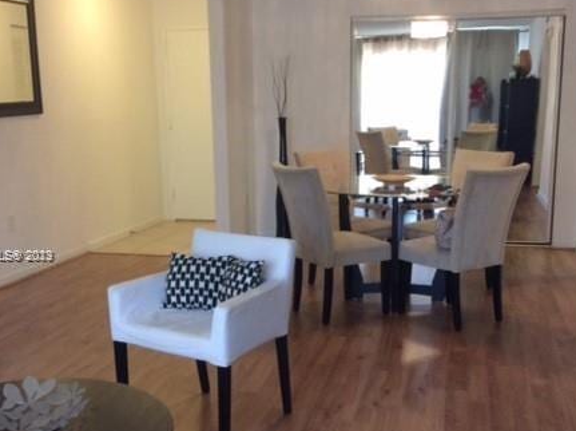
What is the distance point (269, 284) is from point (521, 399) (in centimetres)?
126

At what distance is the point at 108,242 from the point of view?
676 cm

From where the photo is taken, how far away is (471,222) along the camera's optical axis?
4.04 meters

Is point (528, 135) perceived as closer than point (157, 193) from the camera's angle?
Yes

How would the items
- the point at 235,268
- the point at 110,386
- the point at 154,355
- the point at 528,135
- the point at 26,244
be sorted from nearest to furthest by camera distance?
the point at 110,386 < the point at 235,268 < the point at 154,355 < the point at 26,244 < the point at 528,135

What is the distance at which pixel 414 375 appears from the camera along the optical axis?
11.7ft

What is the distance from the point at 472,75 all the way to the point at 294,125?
1585mm

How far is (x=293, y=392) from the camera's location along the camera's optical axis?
3355 mm

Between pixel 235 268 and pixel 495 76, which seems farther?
pixel 495 76

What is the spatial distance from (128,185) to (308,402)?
14.5 ft

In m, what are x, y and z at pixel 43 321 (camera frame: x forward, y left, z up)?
(4.48, 1.46, -0.64)

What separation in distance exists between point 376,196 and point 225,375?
2032mm

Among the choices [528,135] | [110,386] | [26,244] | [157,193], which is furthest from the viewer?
[157,193]

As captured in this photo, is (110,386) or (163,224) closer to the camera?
(110,386)

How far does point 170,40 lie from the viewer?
7.60m

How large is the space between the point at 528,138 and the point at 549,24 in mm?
990

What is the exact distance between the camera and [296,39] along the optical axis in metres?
6.59

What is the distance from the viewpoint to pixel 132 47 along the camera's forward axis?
7207 millimetres

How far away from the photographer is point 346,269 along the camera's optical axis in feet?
15.9

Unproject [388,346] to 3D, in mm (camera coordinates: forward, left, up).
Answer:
(3970, -535, -695)

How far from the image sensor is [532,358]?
12.3 ft

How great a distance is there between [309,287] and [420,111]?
7.82ft

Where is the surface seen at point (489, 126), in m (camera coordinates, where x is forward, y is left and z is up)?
(6.52, -1.74, 0.76)
